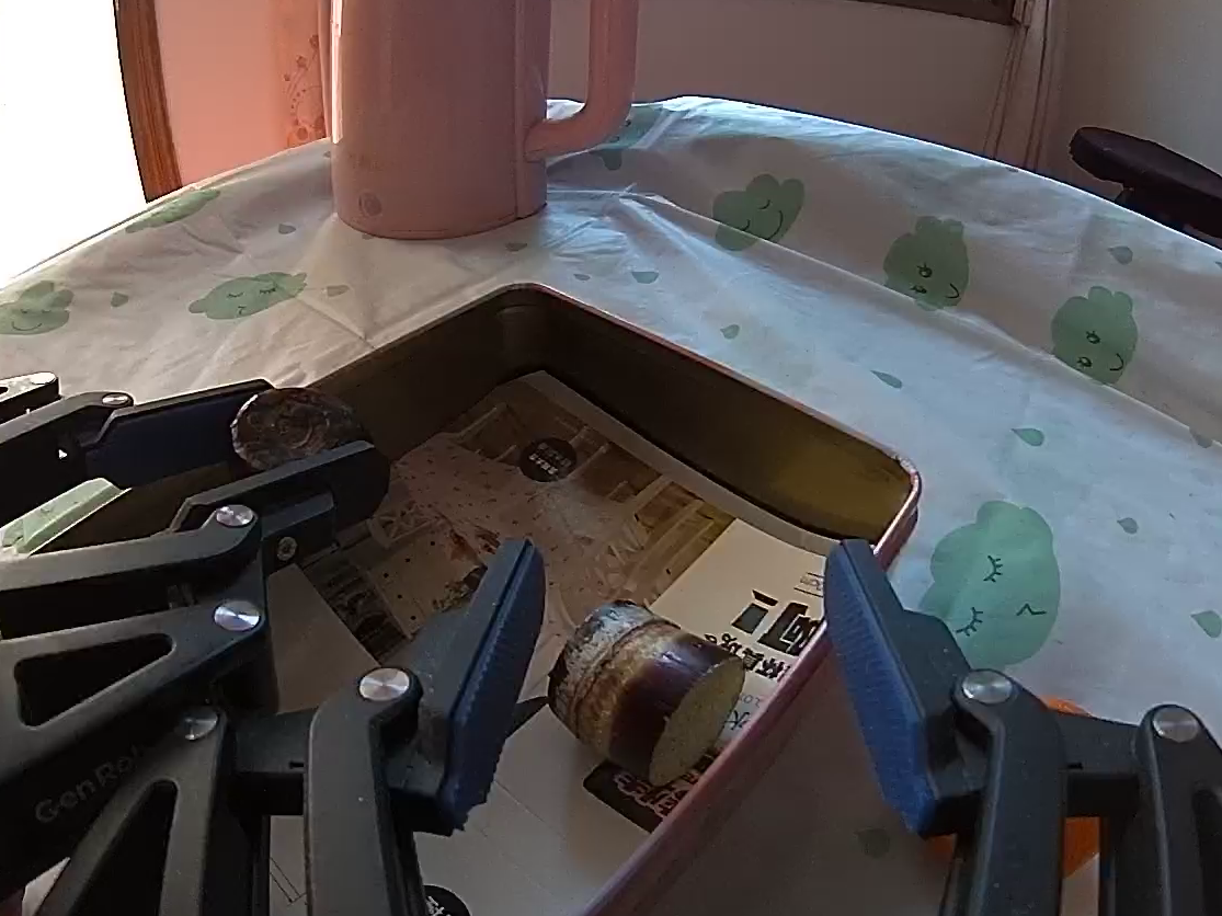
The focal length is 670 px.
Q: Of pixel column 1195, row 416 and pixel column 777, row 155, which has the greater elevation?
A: It's pixel column 777, row 155.
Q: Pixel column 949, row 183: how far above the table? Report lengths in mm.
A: It's 48 millimeters up.
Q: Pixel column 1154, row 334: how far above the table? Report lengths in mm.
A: Its height is 24 millimeters.
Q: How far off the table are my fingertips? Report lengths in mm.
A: The drop is 46 millimeters.
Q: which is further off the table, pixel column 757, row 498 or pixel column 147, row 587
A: It's pixel column 147, row 587.
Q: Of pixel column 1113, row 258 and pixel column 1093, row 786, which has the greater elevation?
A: Pixel column 1093, row 786 is higher.
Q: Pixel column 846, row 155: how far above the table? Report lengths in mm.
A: Its height is 47 millimeters.
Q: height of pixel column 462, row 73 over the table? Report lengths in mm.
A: It's 87 millimeters up.
